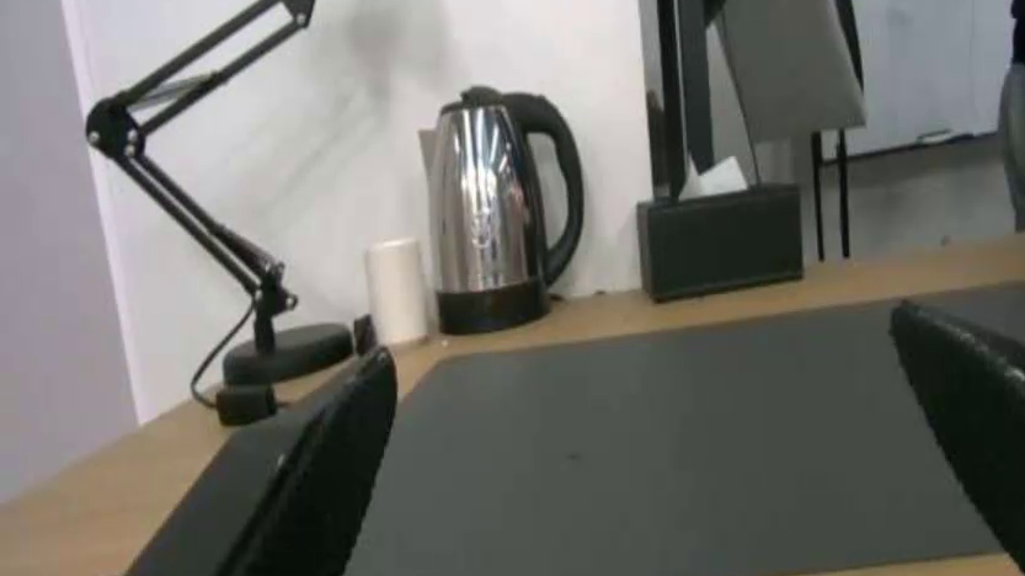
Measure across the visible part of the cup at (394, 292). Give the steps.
True span ≈ 6.3 cm
Opposite edges: (370, 296), (425, 289)
Span in pixels = sqrt((425 - 370)^2 + (296 - 289)^2) = 55 px
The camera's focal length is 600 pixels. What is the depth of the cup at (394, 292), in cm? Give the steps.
Depth = focal length * true span / span in pixels = 600 * 6.3 / 55 = 68.7 cm
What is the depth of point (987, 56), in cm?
259.2
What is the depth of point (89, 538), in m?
0.347
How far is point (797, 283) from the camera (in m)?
0.747
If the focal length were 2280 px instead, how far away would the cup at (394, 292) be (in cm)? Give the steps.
Depth = focal length * true span / span in pixels = 2280 * 6.3 / 55 = 261.2 cm
